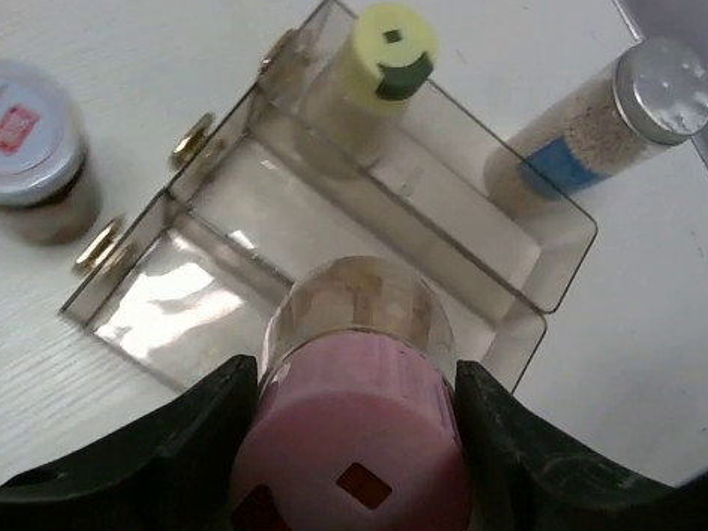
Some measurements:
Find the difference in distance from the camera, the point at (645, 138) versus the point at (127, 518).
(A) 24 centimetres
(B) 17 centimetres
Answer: A
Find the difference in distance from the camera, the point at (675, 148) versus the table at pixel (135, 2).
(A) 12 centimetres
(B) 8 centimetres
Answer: A
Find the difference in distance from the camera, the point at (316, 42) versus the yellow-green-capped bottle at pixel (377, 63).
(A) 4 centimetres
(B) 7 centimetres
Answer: B
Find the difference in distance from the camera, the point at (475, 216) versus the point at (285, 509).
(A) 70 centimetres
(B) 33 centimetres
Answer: B
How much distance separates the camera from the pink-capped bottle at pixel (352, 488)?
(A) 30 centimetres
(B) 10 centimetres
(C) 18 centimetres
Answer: B
